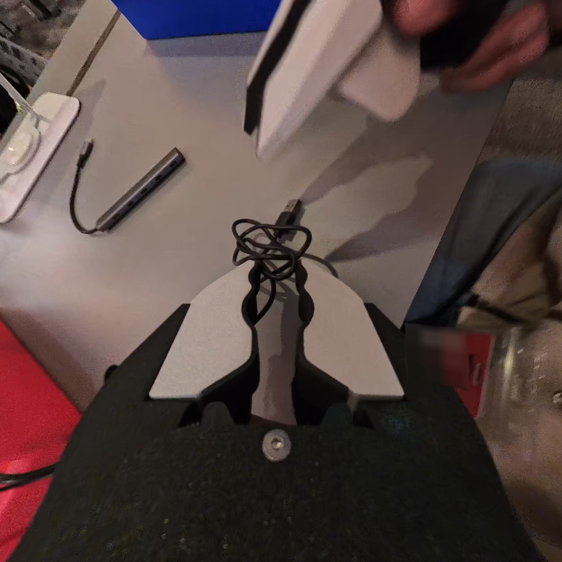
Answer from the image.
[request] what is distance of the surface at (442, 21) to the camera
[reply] 8.7 cm
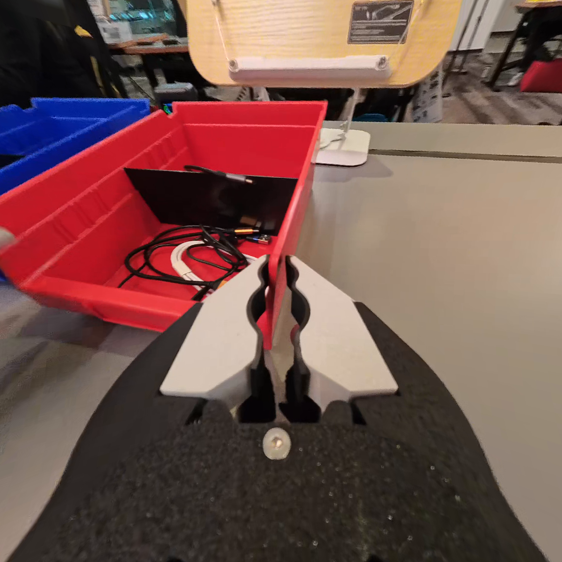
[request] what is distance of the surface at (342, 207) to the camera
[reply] 32.4 cm
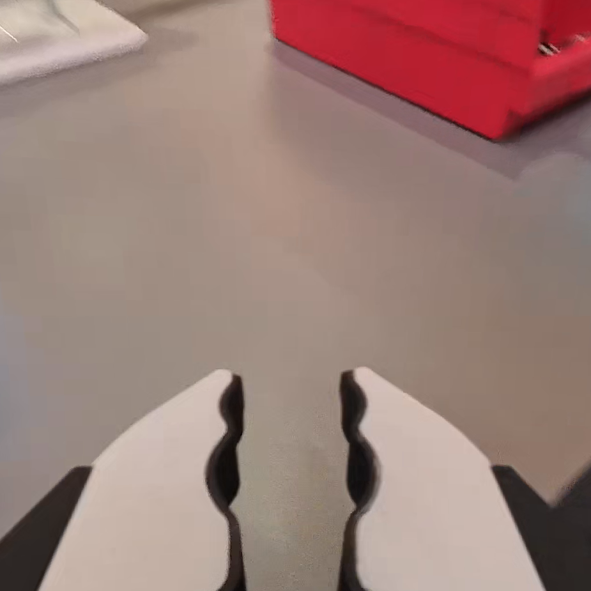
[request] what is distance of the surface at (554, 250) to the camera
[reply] 32.8 cm
